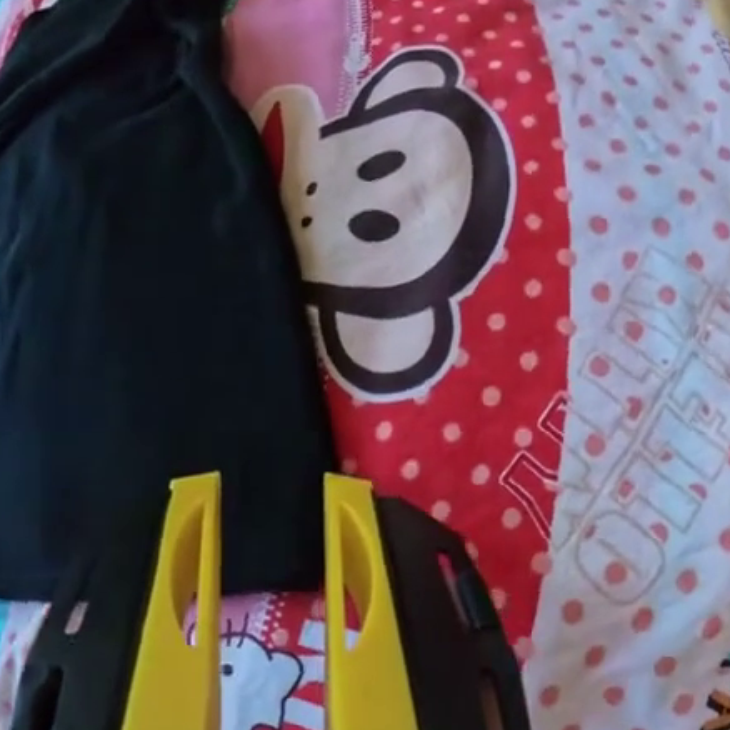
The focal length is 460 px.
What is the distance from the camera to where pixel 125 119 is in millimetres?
301

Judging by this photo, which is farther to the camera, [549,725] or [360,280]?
[360,280]

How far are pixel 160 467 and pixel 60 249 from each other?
192 millimetres

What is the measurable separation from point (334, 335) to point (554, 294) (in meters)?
0.090

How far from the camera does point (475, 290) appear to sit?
0.618 feet

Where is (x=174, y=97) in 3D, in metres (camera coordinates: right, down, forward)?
(-0.121, -0.199, 0.294)

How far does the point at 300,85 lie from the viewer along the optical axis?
0.850 ft

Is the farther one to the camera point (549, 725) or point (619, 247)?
point (619, 247)

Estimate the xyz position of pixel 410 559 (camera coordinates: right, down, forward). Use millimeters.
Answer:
(10, 38, 88)

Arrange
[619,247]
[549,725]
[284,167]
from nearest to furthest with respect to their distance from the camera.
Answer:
[549,725] < [619,247] < [284,167]

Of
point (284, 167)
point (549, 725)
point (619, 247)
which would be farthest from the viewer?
point (284, 167)

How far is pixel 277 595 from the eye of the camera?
0.164 metres

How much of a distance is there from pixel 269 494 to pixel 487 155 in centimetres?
17.6

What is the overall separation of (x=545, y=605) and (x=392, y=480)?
0.072 m

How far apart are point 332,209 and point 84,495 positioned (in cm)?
19.4

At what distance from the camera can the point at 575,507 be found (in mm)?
150

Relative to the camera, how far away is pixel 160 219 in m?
0.255

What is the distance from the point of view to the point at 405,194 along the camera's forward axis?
8.38 inches

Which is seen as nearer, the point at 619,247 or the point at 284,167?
the point at 619,247

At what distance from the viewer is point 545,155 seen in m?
0.195

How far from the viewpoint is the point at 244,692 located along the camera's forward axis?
149mm

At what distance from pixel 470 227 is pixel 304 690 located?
198mm

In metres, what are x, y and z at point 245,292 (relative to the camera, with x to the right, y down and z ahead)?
(-0.054, -0.035, 0.216)
